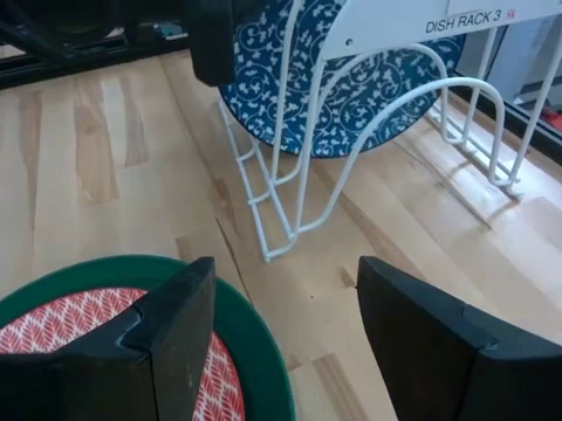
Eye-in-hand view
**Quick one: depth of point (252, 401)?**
241 millimeters or so.

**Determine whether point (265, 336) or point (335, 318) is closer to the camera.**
Point (265, 336), it seems.

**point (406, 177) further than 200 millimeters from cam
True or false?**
true

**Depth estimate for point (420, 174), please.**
Approximately 413 millimeters.

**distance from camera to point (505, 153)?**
The camera is 432 millimeters from point (505, 153).

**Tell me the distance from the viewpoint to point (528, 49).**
Roughly 1722 millimeters.

